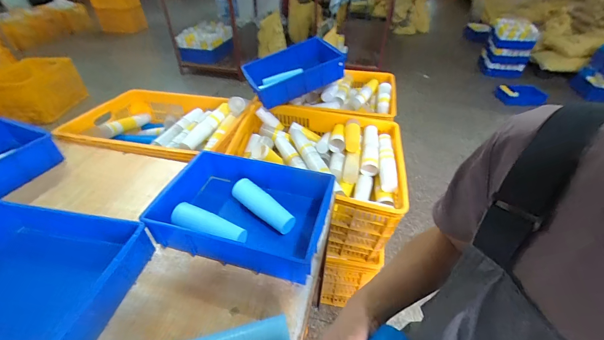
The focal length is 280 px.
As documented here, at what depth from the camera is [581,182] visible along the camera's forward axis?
18.9 centimetres

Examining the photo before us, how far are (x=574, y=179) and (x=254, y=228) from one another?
651 millimetres

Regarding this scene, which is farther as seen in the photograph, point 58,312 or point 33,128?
point 33,128

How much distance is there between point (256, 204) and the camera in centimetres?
72.9

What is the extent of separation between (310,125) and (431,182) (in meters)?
1.12

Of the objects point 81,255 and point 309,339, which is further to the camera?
point 309,339

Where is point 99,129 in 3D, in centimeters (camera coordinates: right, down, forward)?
(-79.7, -15.8, 108.2)

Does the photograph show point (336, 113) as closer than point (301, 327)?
No

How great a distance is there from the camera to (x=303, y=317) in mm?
554

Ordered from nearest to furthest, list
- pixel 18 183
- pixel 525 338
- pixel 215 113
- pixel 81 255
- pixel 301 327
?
1. pixel 525 338
2. pixel 301 327
3. pixel 81 255
4. pixel 18 183
5. pixel 215 113

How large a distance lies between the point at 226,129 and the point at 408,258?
0.80m

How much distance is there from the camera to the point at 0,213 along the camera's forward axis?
2.092 feet

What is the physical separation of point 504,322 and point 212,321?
518mm

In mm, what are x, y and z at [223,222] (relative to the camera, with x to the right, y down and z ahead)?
(-193, 129, 678)

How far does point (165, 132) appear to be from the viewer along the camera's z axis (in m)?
1.19

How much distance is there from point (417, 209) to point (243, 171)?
1299 millimetres

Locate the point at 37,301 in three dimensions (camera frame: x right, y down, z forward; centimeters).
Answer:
(-56.1, 27.9, 58.4)

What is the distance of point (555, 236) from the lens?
0.19 metres

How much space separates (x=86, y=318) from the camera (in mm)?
492

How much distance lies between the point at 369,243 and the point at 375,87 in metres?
0.74

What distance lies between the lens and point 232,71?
8.560 ft

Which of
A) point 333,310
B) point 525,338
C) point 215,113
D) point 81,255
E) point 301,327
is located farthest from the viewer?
point 333,310

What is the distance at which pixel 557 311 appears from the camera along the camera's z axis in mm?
174
